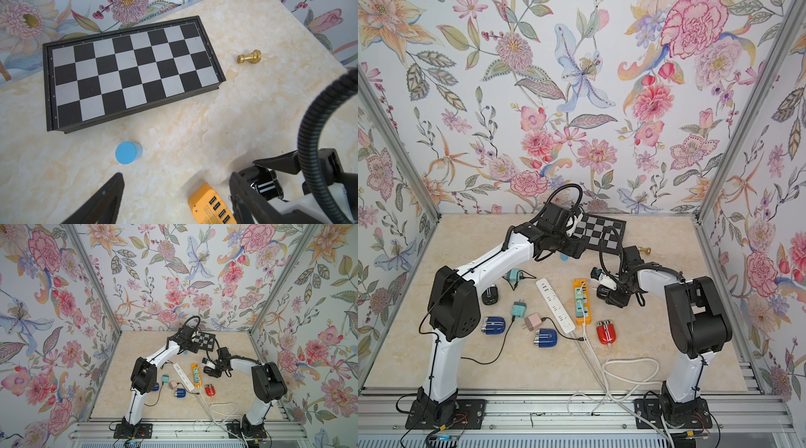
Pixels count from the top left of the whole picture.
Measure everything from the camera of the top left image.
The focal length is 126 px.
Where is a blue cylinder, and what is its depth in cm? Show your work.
Location: (128, 152)
Endpoints: (124, 142), (133, 161)
Apparent span = √((133 − 124)² + (161 − 142)²) = 21 px
True span ≈ 2.9 cm
Depth = focal length × true span ÷ apparent span = 126 × 2.9 ÷ 21 = 17.4 cm
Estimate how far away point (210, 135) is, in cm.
25.6
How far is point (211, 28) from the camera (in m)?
0.33
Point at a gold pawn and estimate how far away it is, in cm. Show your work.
Location: (249, 56)
Endpoints: (238, 56), (261, 56)
Apparent span = 261 − 238 = 23 px
True span ≈ 5.2 cm
Depth = focal length × true span ÷ apparent span = 126 × 5.2 ÷ 23 = 28.5 cm
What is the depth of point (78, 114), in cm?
20.8
